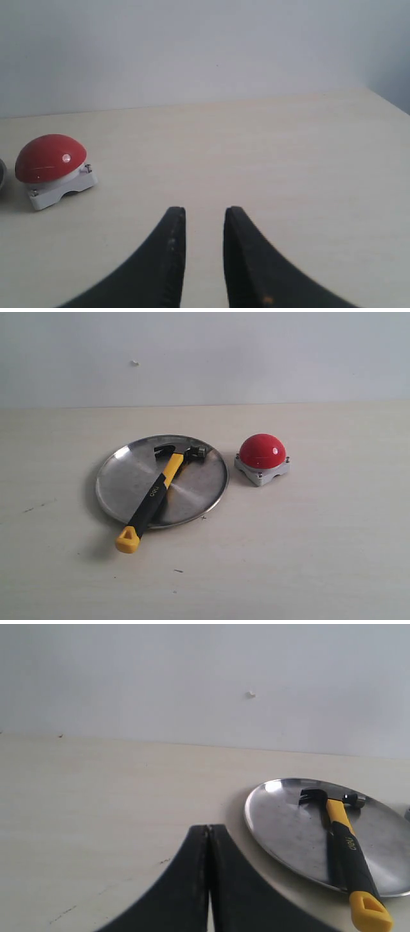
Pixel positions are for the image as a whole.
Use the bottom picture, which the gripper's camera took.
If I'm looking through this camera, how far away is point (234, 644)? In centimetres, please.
61.8 centimetres
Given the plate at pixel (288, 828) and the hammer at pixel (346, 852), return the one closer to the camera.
the hammer
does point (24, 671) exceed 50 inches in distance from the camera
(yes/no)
no
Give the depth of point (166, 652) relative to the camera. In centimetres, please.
62.1 centimetres
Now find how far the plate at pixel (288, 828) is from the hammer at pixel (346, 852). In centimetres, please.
9.8 centimetres
